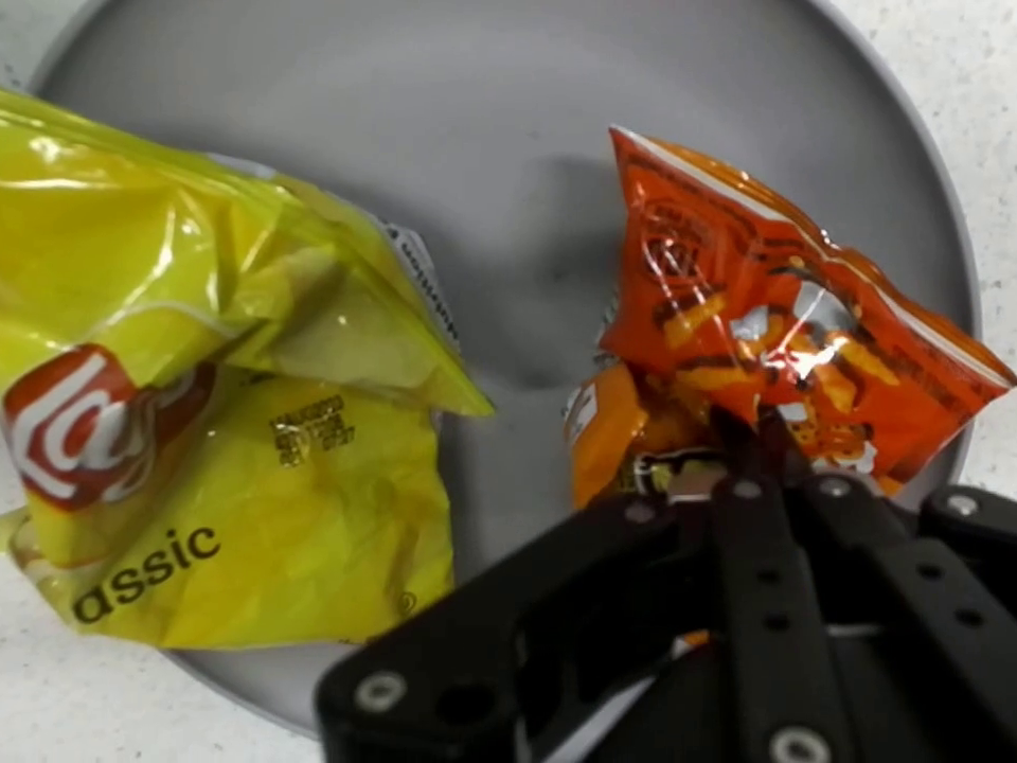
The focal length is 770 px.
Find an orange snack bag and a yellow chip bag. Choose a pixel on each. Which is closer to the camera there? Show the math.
Orange snack bag: pixel (810, 319), depth ≈ 15.2 cm
Yellow chip bag: pixel (324, 509), depth ≈ 18.7 cm
Compare the depths: 15.2 < 18.7
Closer to the camera: orange snack bag
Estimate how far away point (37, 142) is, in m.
0.135
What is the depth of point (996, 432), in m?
0.233
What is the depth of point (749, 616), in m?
0.088
